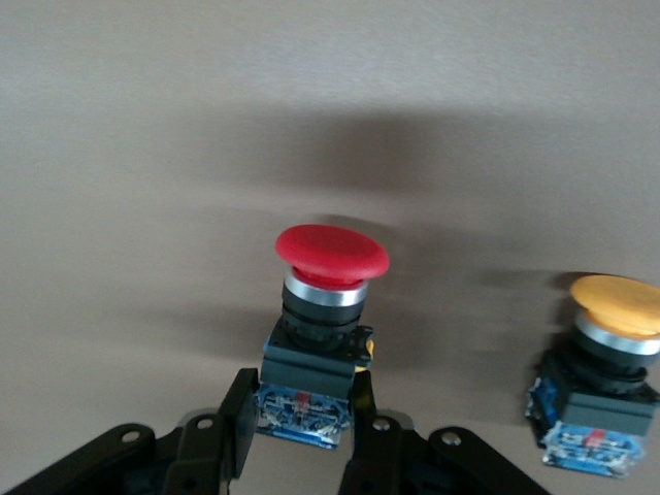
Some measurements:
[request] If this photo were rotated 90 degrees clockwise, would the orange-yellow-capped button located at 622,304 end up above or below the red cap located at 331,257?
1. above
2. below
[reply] 2
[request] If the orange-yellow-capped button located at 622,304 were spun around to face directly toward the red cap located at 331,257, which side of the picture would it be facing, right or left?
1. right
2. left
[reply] 2
